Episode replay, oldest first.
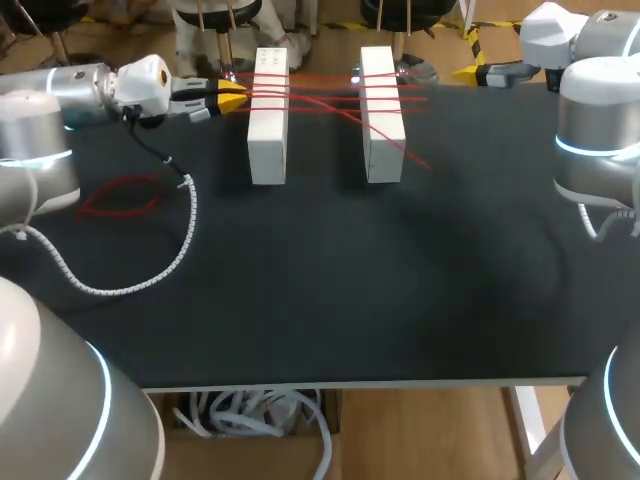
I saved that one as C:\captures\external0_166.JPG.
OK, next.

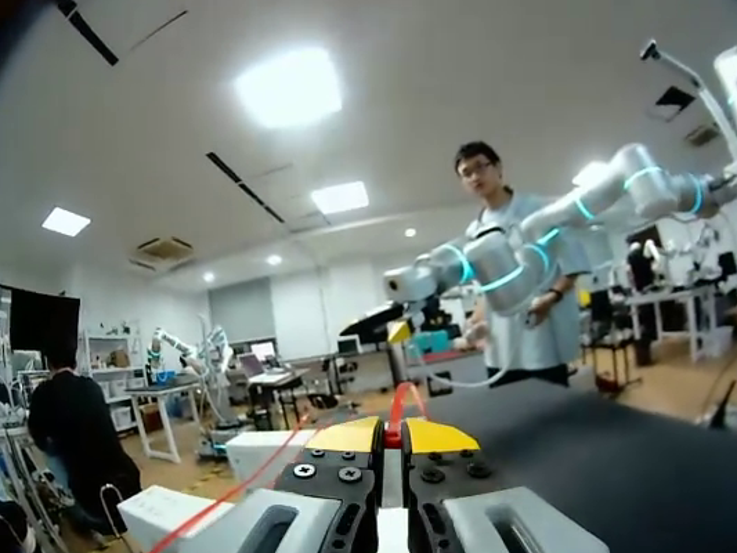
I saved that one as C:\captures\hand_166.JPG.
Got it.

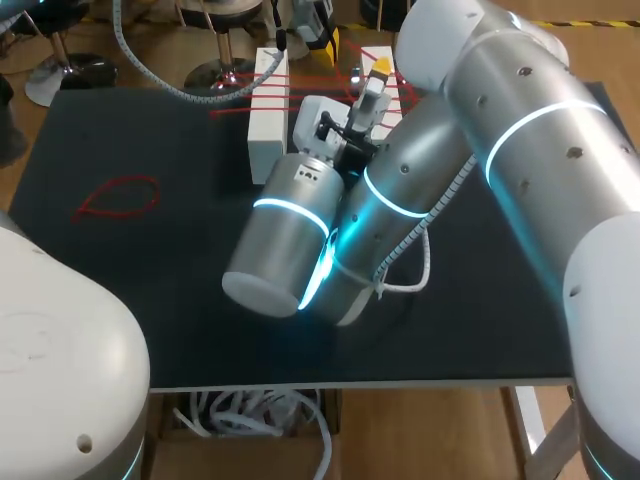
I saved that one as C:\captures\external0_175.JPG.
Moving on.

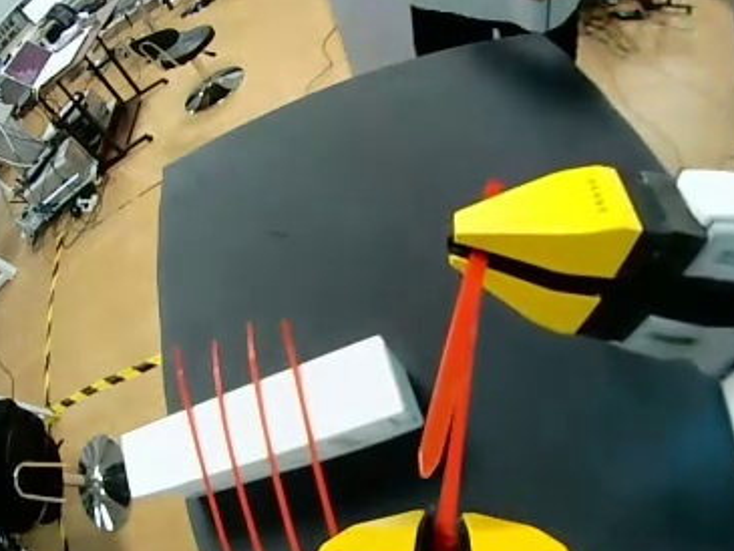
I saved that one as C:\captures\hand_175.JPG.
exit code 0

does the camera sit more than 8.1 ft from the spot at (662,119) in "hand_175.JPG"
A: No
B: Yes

A

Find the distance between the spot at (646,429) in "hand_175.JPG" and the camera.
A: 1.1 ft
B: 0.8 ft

A

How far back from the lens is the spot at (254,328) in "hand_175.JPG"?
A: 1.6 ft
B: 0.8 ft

A

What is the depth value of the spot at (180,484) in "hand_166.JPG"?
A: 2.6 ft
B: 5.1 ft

B

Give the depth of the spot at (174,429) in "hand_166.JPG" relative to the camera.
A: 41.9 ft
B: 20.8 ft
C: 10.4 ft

C

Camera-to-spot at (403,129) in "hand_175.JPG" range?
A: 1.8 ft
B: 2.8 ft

A

